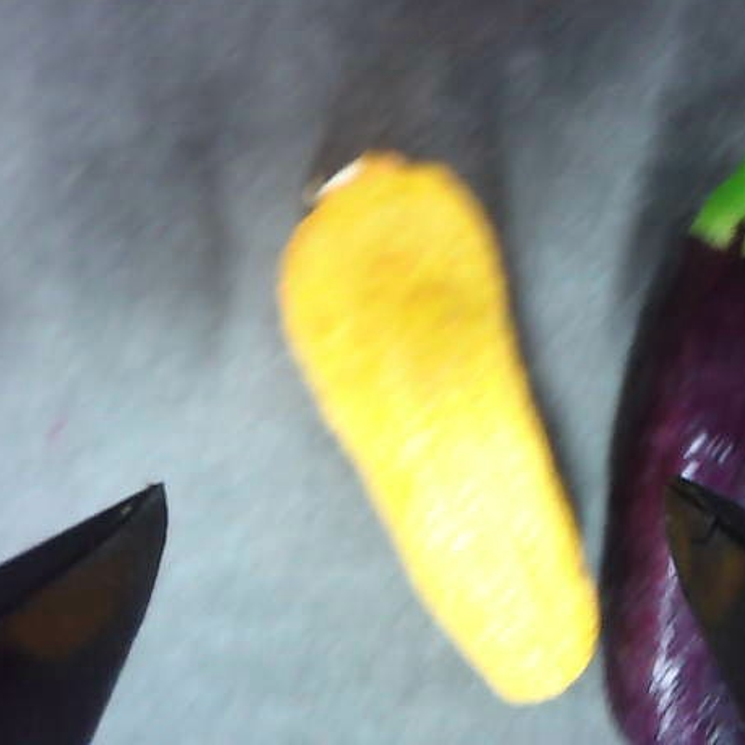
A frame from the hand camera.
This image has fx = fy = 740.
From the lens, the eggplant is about 16.9 cm away.
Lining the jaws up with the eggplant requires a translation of 6.7 cm to the right and 0.8 cm up.
